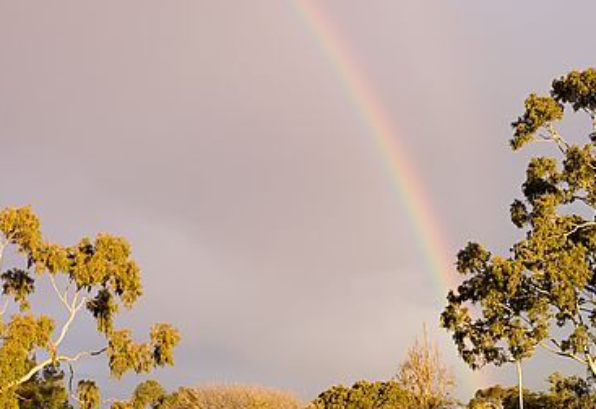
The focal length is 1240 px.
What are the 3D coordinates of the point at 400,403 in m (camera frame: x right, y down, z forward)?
(6.24, 12.16, 76.51)

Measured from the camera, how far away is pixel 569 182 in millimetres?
63411

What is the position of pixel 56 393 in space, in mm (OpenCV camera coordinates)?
(-15452, 12072, 79110)

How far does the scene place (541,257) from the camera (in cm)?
6138

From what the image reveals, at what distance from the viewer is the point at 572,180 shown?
6320 centimetres

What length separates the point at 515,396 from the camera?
7799 cm

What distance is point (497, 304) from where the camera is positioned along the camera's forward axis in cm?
6229

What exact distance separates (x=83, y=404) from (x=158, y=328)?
6.00 m

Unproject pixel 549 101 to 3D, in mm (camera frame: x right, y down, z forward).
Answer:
(13050, -5360, 64949)

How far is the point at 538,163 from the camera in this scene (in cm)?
6401

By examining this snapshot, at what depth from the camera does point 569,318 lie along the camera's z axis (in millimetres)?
61911

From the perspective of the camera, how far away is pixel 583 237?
62944mm

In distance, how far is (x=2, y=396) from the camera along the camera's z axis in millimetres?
65503
